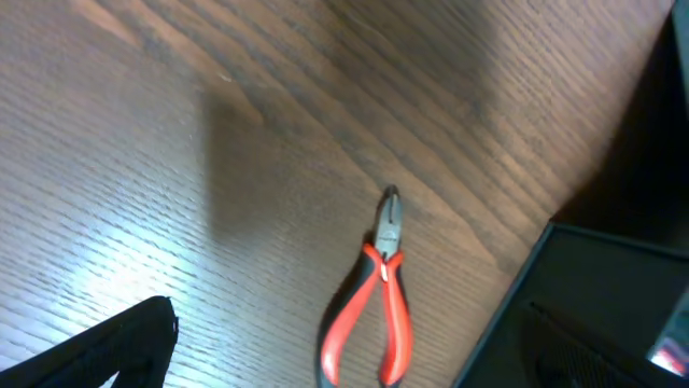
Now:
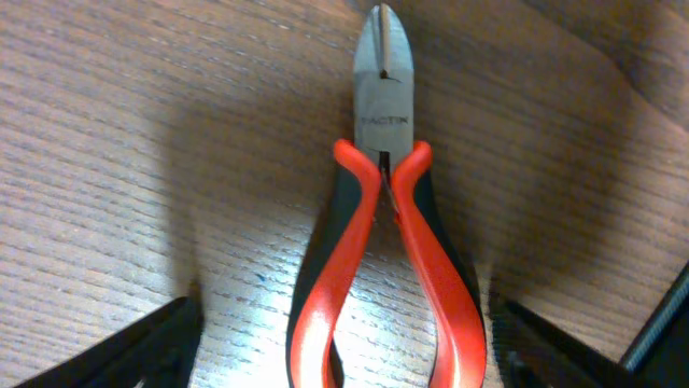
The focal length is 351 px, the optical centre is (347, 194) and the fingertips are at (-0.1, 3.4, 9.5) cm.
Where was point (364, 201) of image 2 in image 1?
[375, 271]
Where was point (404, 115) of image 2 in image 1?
[395, 238]
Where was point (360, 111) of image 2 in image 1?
[379, 234]
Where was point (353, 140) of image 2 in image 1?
[373, 245]
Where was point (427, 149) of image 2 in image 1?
[404, 255]
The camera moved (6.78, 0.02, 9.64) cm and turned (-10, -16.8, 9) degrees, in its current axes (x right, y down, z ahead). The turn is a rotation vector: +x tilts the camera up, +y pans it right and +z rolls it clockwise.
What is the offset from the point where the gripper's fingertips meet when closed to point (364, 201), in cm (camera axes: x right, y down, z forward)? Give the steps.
In image 1: (375, 271)
Lens distortion: small
With the camera's turn undone = (375, 271) rotated by (10, 16.8, -9) degrees = (490, 198)
Disparity in x = 490 - 364 = 126 px
Pixels from centre = 490 - 347 = 143 px
Depth = (focal length * move right - pixels from centre * move ahead) / disparity = (351 * 6.78 - 143 * 9.64) / 126 = (2379.78 - 1378.52) / 126 = 1001.26 / 126 = 7.9 cm
Right of the camera = (x - centre x) * depth / focal length = (364 - 347) * 7.9 / 351 = 0.4 cm
Down from the camera = (y - centre y) * depth / focal length = (201 - 194) * 7.9 / 351 = 0.2 cm
Offset = (right, down, depth) - fingertips = (0.4, 0.2, 7.9) - (-0.1, 3.4, 9.5) = (0.5, -3.2, -1.6) cm
Is that point where the fingertips would close? no
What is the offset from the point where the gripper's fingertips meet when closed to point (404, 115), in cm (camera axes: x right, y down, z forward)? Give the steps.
In image 1: (395, 238)
Lens distortion: small
With the camera's turn undone = (395, 238) rotated by (10, 16.8, -9) degrees = (509, 160)
Disparity in x = 509 - 404 = 105 px
Pixels from centre = 509 - 347 = 162 px
Depth = (focal length * move right - pixels from centre * move ahead) / disparity = (351 * 6.78 - 162 * 9.64) / 105 = (2379.78 - 1561.68) / 105 = 818.1 / 105 = 7.8 cm
Right of the camera = (x - centre x) * depth / focal length = (404 - 347) * 7.8 / 351 = 1.3 cm
Down from the camera = (y - centre y) * depth / focal length = (115 - 194) * 7.8 / 351 = -1.8 cm
Offset = (right, down, depth) - fingertips = (1.3, -1.8, 7.8) - (-0.1, 3.4, 9.5) = (1.4, -5.2, -1.7) cm
Is that point where the fingertips would close? no
